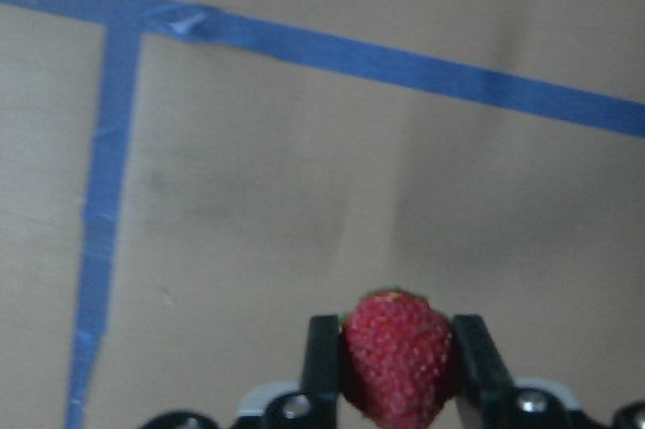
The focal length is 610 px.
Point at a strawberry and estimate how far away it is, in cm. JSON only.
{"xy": [398, 376], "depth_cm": 13.6}
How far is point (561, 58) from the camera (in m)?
0.17
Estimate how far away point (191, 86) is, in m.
0.17
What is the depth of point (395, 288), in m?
0.19
